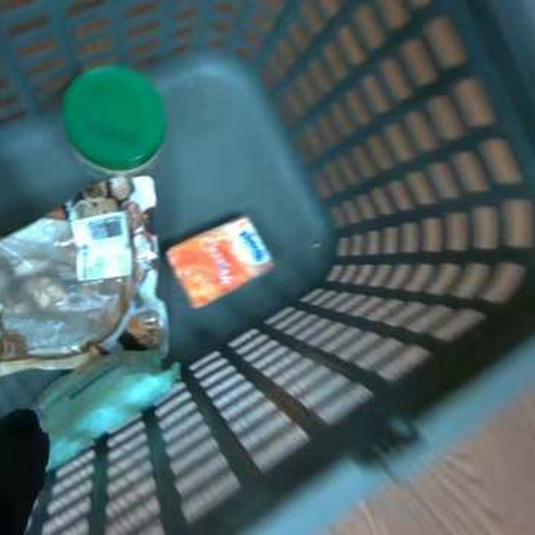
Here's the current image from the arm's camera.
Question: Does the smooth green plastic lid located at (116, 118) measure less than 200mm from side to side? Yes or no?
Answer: yes

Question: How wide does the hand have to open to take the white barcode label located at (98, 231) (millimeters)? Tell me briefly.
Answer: Something like 35mm.

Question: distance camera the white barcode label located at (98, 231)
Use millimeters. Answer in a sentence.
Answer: The camera is 346mm from the white barcode label located at (98, 231).

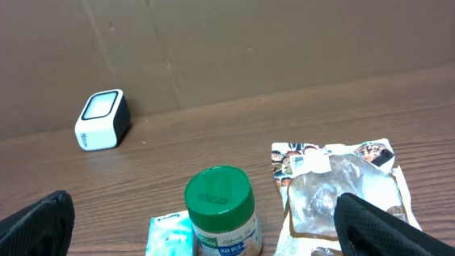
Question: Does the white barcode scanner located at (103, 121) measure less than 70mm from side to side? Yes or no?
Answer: no

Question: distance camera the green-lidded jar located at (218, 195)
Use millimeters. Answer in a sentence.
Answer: The camera is 240mm from the green-lidded jar located at (218, 195).

